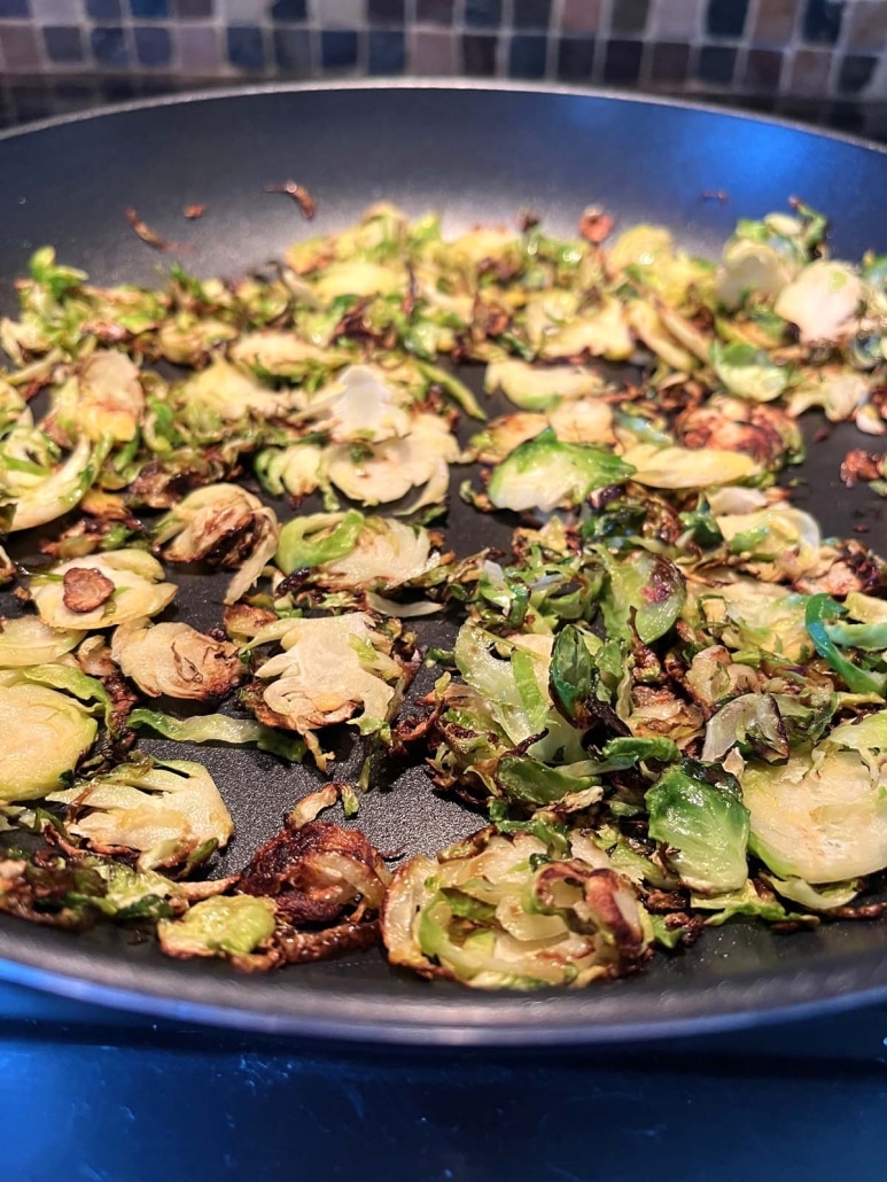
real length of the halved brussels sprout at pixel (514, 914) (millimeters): 38
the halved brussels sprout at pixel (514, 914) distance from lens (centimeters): 20
